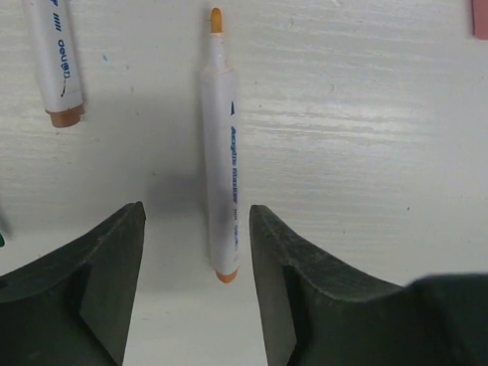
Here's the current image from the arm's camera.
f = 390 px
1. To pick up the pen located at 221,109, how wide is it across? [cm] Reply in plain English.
The pen located at 221,109: about 1.2 cm.
